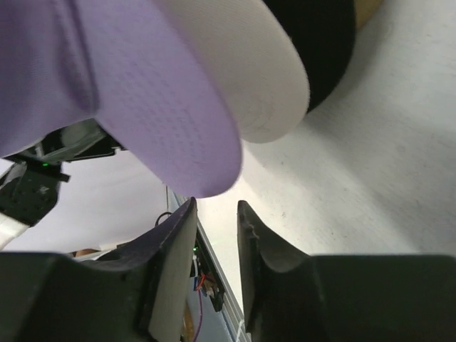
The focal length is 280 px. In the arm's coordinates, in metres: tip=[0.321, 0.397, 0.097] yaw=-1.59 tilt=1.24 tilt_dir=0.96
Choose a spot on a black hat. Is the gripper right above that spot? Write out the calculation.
Black hat: pixel (321, 43)
Where the gripper would land: (334, 186)
Gap right in the picture ≈ 0.024 m, after correcting for the viewing angle (in raw pixels, the point is left of the landing spot)
Gap up in the picture ≈ 0.078 m
Picture right, in the arm's axes = (cos(yaw), sin(yaw)) = (cos(-1.59), sin(-1.59)) = (-0.019, -1.000)
Picture up, in the arm's axes = (-sin(yaw), cos(yaw)) = (1.000, -0.019)
Move = gap right * picture right + gap up * picture up = 0.024 * (-0.019, -1.000) + 0.078 * (1.000, -0.019) = (0.078, -0.025) m
New position = tip + move = (0.321, 0.397) + (0.078, -0.025) = (0.399, 0.372) m
Length of the move = sqrt(0.078^2 + (-0.025)^2) = 0.082 m
Lined up (within 0.02 m)? 0.082 >= 0.02, so no
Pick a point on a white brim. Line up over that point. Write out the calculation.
White brim: pixel (242, 71)
Where the gripper would land: (334, 186)
Gap right in the picture ≈ 0.019 m, after correcting for the viewing angle (in raw pixels, the point is left of the landing spot)
Gap up in the picture ≈ 0.066 m
Picture right, in the arm's axes = (cos(yaw), sin(yaw)) = (cos(-1.59), sin(-1.59)) = (-0.019, -1.000)
Picture up, in the arm's axes = (-sin(yaw), cos(yaw)) = (1.000, -0.019)
Move = gap right * picture right + gap up * picture up = 0.019 * (-0.019, -1.000) + 0.066 * (1.000, -0.019) = (0.066, -0.020) m
New position = tip + move = (0.321, 0.397) + (0.066, -0.020) = (0.387, 0.377) m
Length of the move = sqrt(0.066^2 + (-0.020)^2) = 0.069 m
Lined up before the move (within 0.02 m)? 0.069 >= 0.02, so no
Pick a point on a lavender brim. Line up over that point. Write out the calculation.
Lavender brim: pixel (157, 107)
Where the gripper would land: (334, 186)
Gap right in the picture ≈ 0.015 m, after correcting for the viewing angle (in raw pixels, the point is left of the landing spot)
Gap up in the picture ≈ 0.053 m
Picture right, in the arm's axes = (cos(yaw), sin(yaw)) = (cos(-1.59), sin(-1.59)) = (-0.019, -1.000)
Picture up, in the arm's axes = (-sin(yaw), cos(yaw)) = (1.000, -0.019)
Move = gap right * picture right + gap up * picture up = 0.015 * (-0.019, -1.000) + 0.053 * (1.000, -0.019) = (0.053, -0.016) m
New position = tip + move = (0.321, 0.397) + (0.053, -0.016) = (0.374, 0.381) m
Length of the move = sqrt(0.053^2 + (-0.016)^2) = 0.055 m
Lined up before the move (within 0.02 m)? 0.055 >= 0.02, so no
